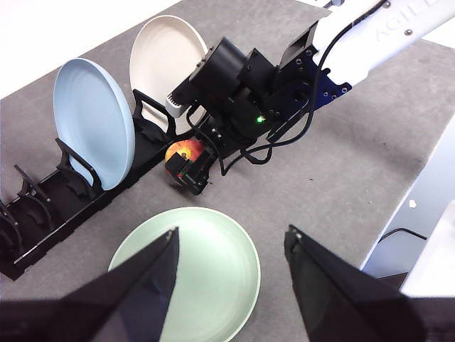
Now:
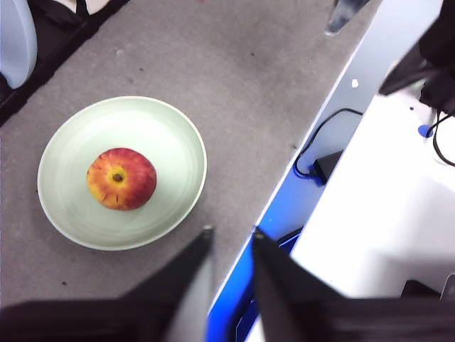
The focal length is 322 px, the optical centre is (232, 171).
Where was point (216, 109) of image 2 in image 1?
[273, 226]
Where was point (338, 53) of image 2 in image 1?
[395, 186]
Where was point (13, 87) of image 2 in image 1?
[104, 189]
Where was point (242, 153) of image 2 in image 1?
hidden
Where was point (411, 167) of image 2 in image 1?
out of view
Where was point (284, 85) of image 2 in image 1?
[340, 211]
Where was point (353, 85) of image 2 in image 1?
[411, 205]
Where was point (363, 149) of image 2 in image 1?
[423, 288]
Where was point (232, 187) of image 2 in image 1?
[283, 310]
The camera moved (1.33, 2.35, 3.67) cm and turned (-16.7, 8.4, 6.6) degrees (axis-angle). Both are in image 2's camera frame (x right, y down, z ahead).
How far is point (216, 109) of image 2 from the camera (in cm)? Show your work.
Same point in image 1: (273, 226)
Lens distortion: small
Without the rotation = (273, 226) rotated by (16.7, -8.4, -6.6) degrees = (226, 129)
Shift in y = 129 - 109 = 20 px
Pixels from centre = 129 - 171 = -42 px
Depth = (focal length · move down - pixels from centre · move ahead) / shift = (322 · 2.35 - (-42) · 3.67) / 20 = (756.7 - (-154.14)) / 20 = 910.84 / 20 = 45.5 cm
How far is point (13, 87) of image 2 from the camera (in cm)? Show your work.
Same point in image 1: (104, 189)
Lens distortion: small
Without the rotation = (104, 189) rotated by (16.7, -8.4, -6.6) degrees = (40, 111)
Shift in x = 40 - 13 = 27 px
Pixels from centre = 40 - 232 = -192 px
Depth = (focal length · move right - pixels from centre · move ahead) / shift = (322 · 1.33 - (-192) · 3.67) / 27 = (428.26 - (-704.64)) / 27 = 1132.9 / 27 = 42.0 cm
